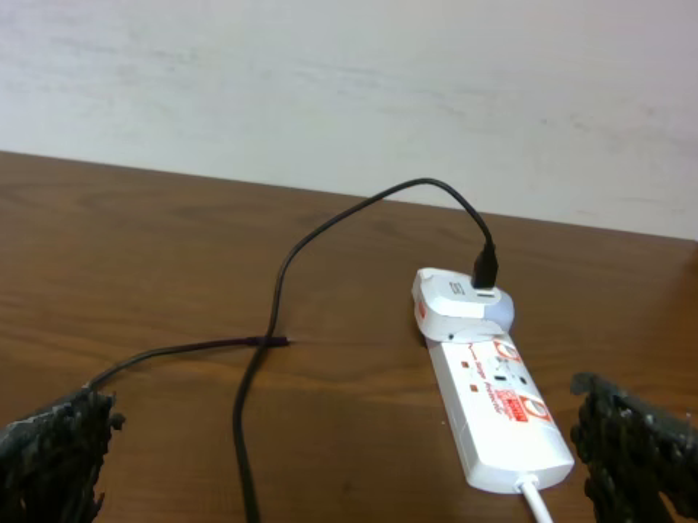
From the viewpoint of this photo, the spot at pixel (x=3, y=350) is 12.0 inches away.
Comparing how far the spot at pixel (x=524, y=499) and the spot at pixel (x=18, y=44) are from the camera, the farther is the spot at pixel (x=18, y=44).
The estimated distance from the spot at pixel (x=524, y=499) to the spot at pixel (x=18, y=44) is 25.4 inches.
